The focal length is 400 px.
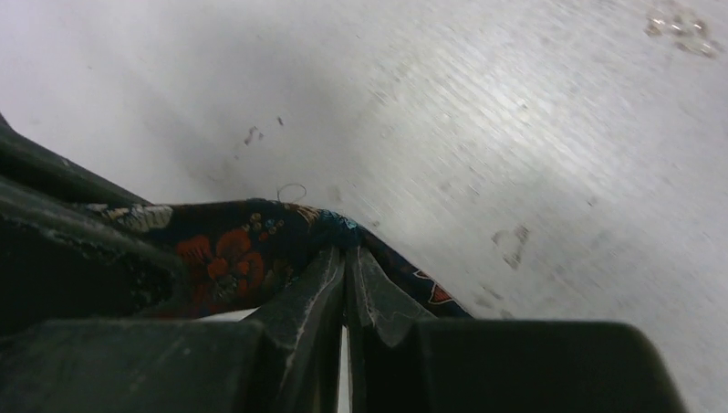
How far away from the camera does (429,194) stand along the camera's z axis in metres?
0.145

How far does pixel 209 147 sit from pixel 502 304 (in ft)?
0.463

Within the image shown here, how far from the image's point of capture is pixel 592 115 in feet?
0.412

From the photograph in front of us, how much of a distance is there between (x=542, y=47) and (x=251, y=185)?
12.4cm

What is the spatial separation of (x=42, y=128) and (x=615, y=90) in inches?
11.40

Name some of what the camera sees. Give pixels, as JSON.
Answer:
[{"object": "tie", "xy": [234, 252]}]

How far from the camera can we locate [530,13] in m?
0.131

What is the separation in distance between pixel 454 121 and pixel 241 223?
8.2cm

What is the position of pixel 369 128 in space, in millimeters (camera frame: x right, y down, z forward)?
(2, -30, 153)

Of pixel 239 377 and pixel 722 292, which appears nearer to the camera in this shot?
pixel 239 377

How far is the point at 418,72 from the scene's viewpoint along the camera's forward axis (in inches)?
5.72

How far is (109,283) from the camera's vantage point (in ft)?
0.254

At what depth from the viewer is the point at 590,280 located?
127mm

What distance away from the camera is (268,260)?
0.112m

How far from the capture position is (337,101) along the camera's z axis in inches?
6.20

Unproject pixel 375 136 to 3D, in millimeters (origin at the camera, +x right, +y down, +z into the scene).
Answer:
(4, -27, 152)

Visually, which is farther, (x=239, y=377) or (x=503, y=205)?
(x=503, y=205)

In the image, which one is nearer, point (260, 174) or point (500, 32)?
point (500, 32)
